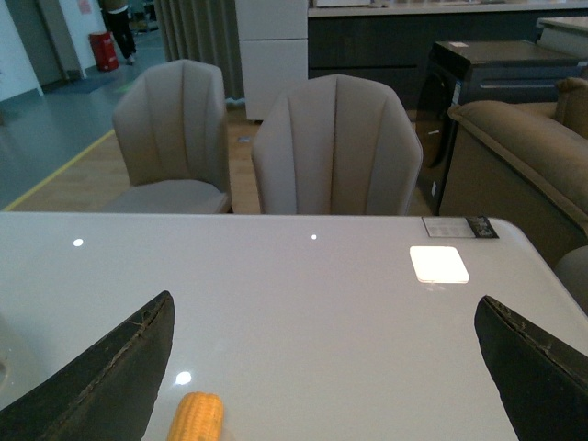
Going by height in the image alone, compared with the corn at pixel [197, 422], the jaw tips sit higher.
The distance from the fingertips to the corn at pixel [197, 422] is 0.340 metres.
